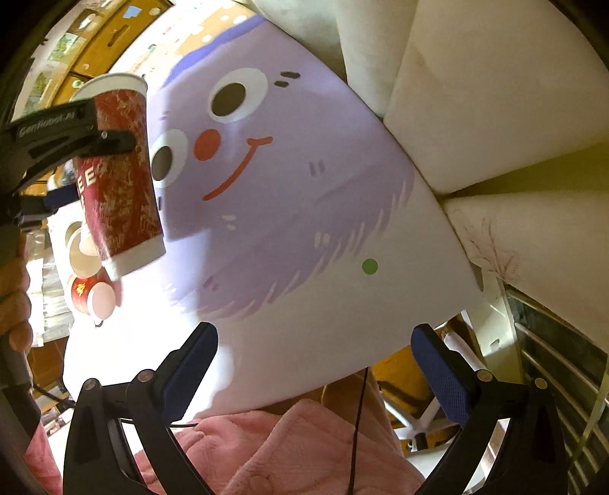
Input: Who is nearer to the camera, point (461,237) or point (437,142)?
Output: point (437,142)
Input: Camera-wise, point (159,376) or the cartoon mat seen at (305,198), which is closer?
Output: point (159,376)
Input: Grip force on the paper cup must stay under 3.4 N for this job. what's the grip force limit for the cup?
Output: The grip force limit is 3.4 N.
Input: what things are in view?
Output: Paper cups, a cartoon-print table cover, black grippers, a hand, pink fabric, a cable and wooden drawers.
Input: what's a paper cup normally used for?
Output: holding drinks
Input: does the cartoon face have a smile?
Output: Yes, the cartoon face is smiling.
